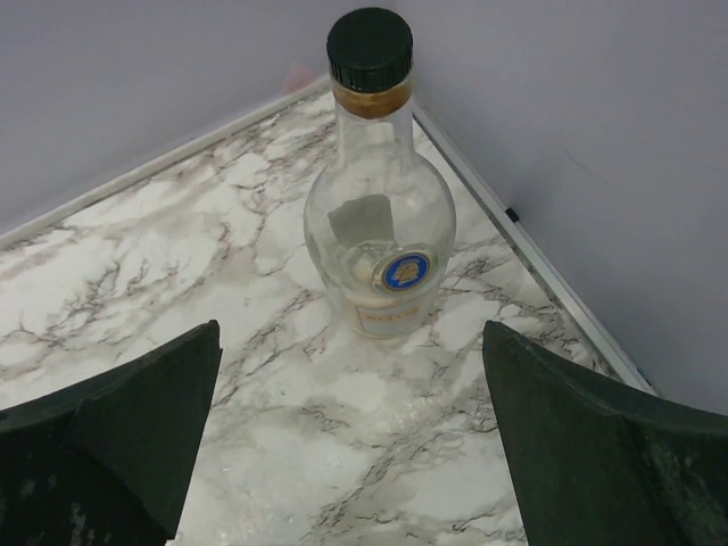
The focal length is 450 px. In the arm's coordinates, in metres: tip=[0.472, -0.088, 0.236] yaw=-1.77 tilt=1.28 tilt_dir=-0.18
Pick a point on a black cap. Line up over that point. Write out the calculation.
Black cap: pixel (370, 51)
Going straight down, the gripper lands at: (381, 412)
Error right in the picture ~ 0.010 m, ignoring height (the point only appears left of the landing spot because of the viewpoint)
Error up in the picture ~ 0.080 m
Picture right, in the arm's axes = (cos(yaw), sin(yaw)) = (cos(-1.77), sin(-1.77)) = (-0.198, -0.980)
Picture up, in the arm's axes = (-sin(yaw), cos(yaw)) = (0.980, -0.198)
Move = error right * picture right + error up * picture up = 0.010 * (-0.198, -0.980) + 0.080 * (0.980, -0.198) = (0.076, -0.026) m
Target = tip + move = (0.472, -0.088) + (0.076, -0.026) = (0.548, -0.114) m
Distance to move = sqrt(0.076**2 + (-0.026)**2) = 0.080 m
Lined up already (within 0.02 m)? 0.080 >= 0.02, so no
